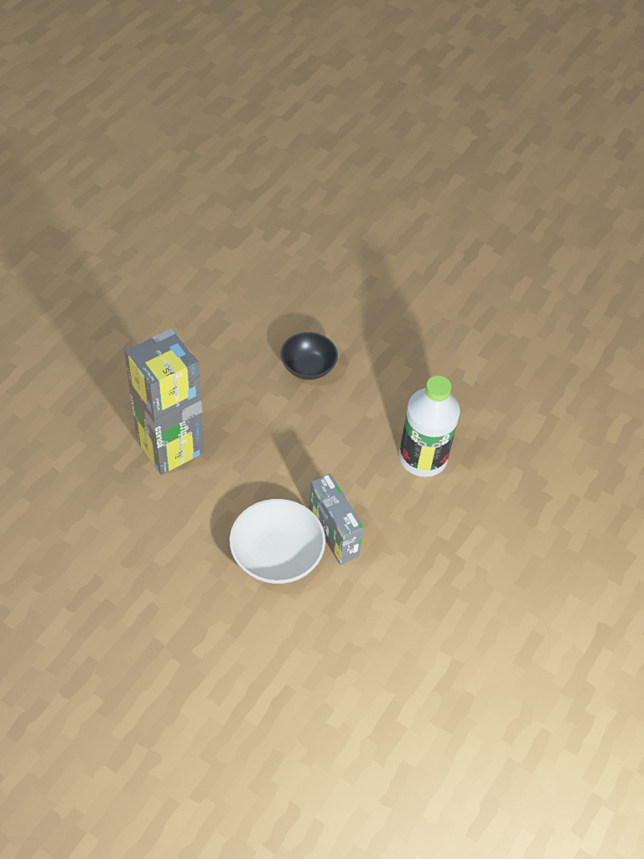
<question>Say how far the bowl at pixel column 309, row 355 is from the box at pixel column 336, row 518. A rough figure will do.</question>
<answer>32 cm.</answer>
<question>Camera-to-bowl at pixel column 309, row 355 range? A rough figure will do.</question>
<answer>161 cm.</answer>
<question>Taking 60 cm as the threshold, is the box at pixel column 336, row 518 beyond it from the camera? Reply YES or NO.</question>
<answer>YES.</answer>
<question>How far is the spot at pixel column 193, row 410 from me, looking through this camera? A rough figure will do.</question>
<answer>143 cm.</answer>
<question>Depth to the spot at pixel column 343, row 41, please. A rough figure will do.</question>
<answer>203 cm.</answer>
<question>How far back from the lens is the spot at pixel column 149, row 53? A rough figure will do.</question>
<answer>198 cm.</answer>
